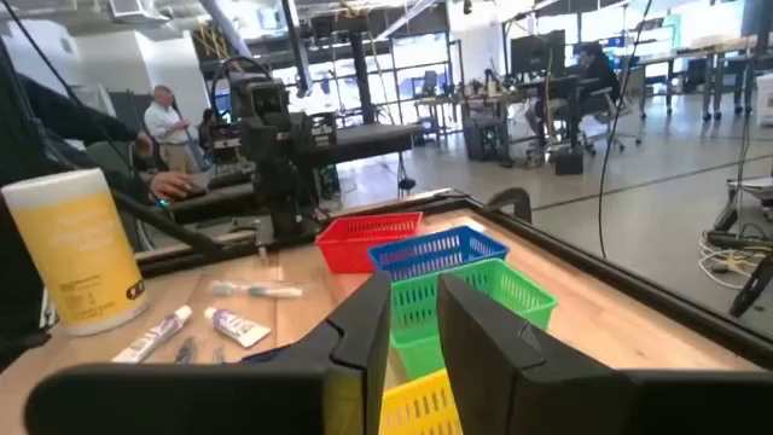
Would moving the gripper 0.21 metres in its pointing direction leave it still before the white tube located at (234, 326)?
Yep.
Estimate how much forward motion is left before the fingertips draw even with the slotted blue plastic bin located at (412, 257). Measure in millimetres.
394 millimetres.
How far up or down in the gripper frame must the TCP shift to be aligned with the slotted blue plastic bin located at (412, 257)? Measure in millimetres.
184 millimetres down.
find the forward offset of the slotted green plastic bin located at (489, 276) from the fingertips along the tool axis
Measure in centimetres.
29 centimetres.
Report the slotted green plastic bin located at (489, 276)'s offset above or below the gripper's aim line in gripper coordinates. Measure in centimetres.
15 centimetres down.
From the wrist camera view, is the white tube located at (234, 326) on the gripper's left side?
Yep.
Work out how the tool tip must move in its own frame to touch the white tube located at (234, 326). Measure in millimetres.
190 millimetres to the left; 230 millimetres down; 299 millimetres forward.
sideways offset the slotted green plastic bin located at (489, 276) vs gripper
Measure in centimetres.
11 centimetres to the right.
